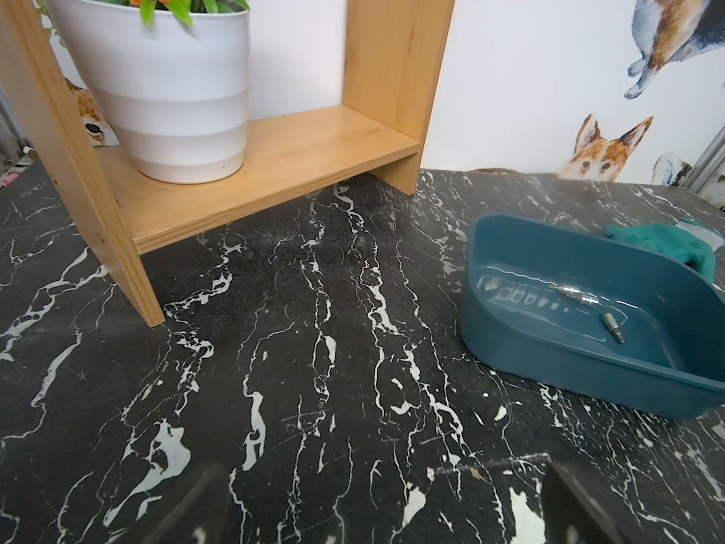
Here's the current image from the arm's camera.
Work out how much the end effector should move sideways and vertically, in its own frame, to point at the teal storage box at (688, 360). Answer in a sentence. To center the teal storage box at (688, 360) on the tool axis, the gripper moves 29.3 cm to the right and 11.5 cm down.
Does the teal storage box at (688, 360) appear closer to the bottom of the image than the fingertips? No.
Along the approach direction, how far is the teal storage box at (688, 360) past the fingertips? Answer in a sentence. Measured along the approach axis, the fingertips are short of the teal storage box at (688, 360) by 19.9 cm.
